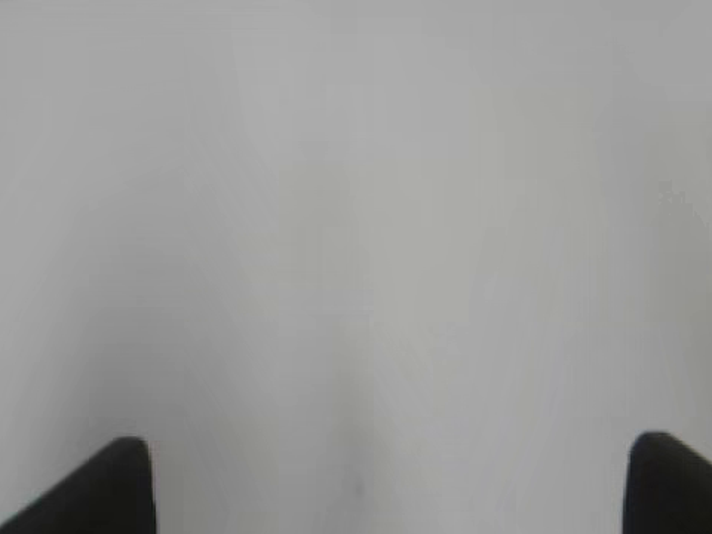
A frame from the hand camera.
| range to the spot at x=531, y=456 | 0.330 m. |
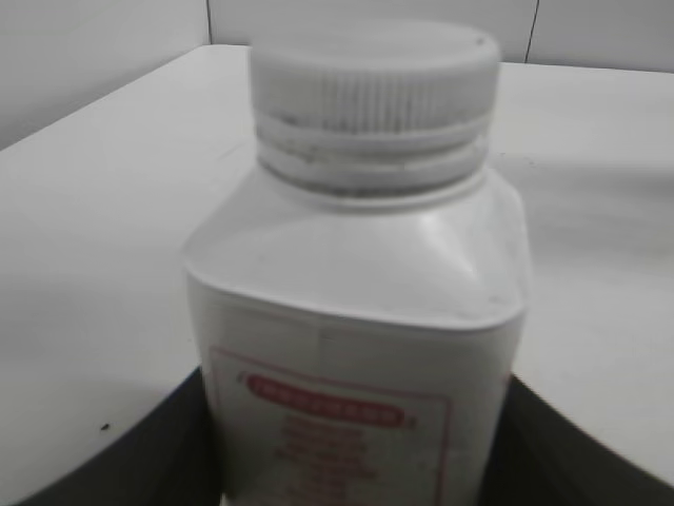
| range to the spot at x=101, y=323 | 0.226 m. |
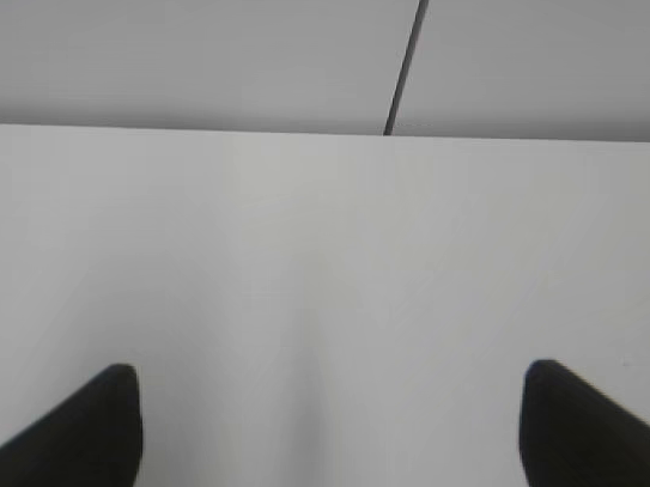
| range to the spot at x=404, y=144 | 0.409 m. |
